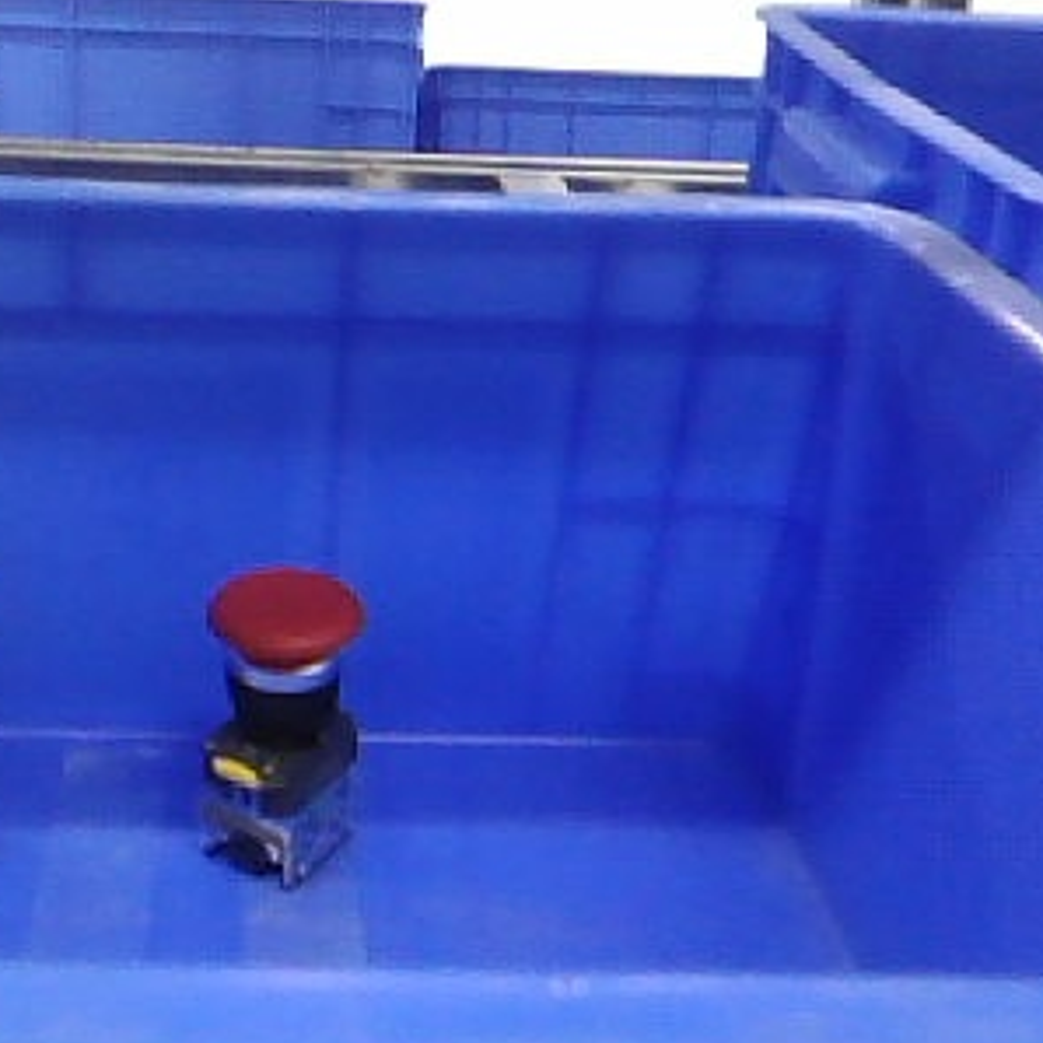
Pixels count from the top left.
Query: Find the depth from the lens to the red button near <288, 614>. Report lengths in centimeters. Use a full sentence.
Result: The z-distance from the camera to the red button near <288, 614> is 42.3 centimeters.
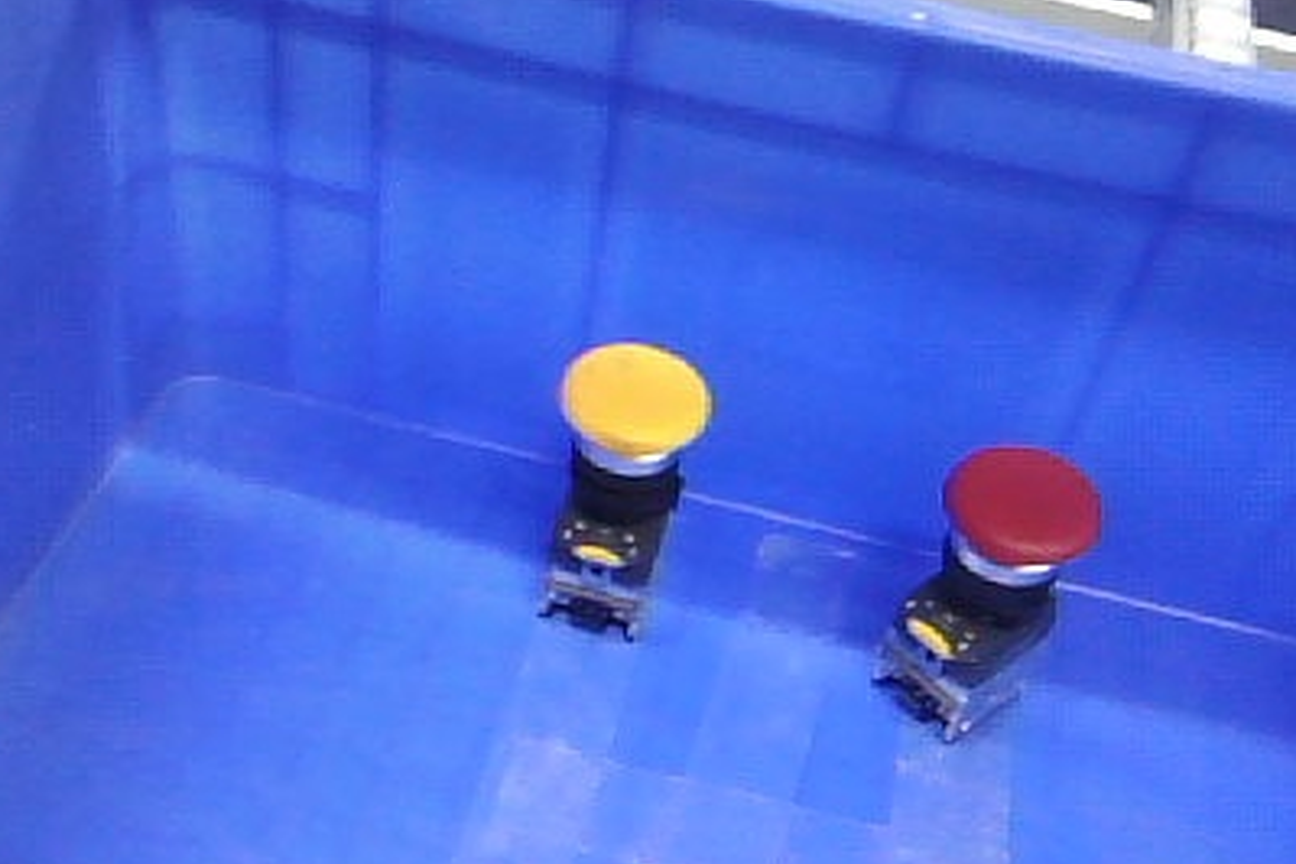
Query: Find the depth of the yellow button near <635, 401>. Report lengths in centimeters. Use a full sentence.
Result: The z-distance from the camera to the yellow button near <635, 401> is 40.6 centimeters.
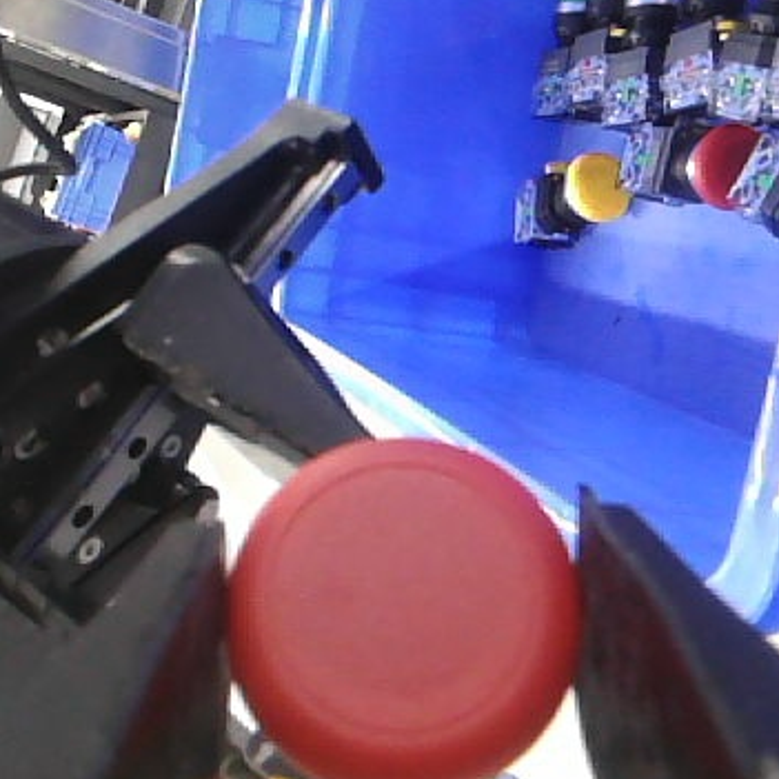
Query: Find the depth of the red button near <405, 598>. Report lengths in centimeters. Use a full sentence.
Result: The z-distance from the camera to the red button near <405, 598> is 10.3 centimeters.
